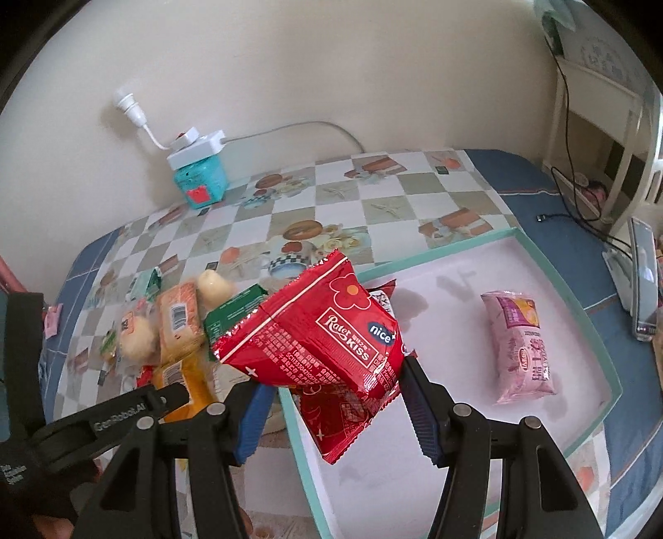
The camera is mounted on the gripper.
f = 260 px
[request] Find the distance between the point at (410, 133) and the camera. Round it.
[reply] 41 cm
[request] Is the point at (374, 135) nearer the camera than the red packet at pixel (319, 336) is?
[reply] No
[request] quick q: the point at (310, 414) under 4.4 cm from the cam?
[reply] No
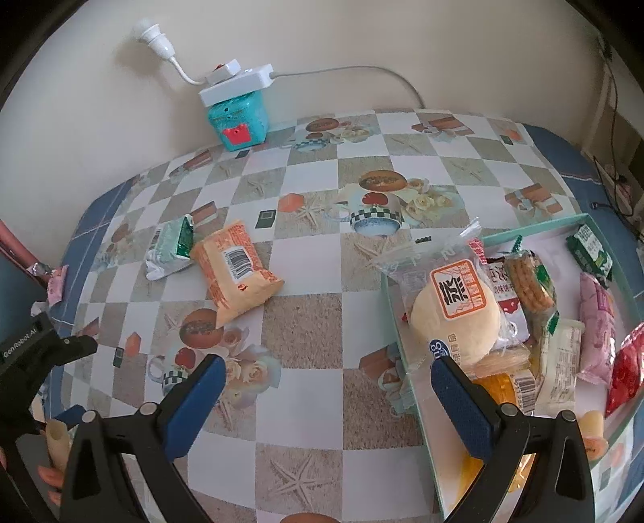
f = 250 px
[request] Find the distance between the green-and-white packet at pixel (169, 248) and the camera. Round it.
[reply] 23 cm
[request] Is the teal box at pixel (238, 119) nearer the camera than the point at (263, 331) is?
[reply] No
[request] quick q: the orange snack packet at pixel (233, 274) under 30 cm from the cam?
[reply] Yes
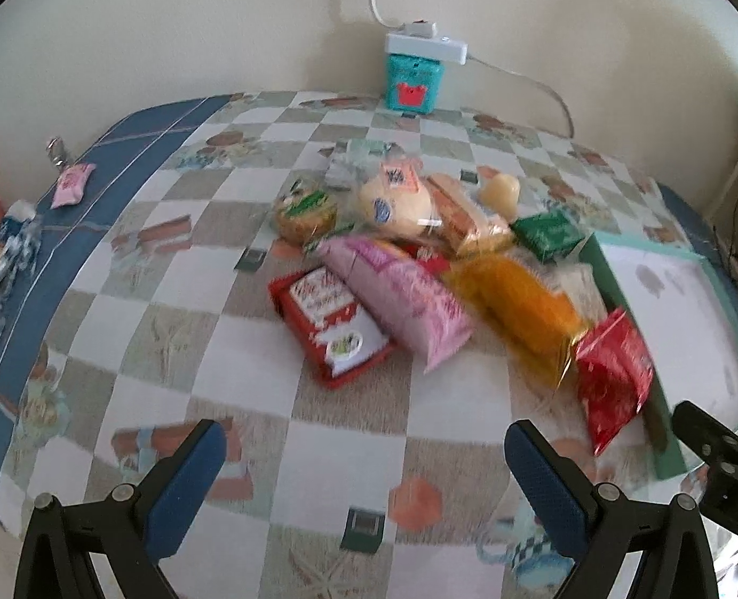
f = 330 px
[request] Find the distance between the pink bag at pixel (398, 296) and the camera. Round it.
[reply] 18 cm
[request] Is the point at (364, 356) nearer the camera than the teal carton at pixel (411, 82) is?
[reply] Yes
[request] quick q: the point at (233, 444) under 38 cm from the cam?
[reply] Yes
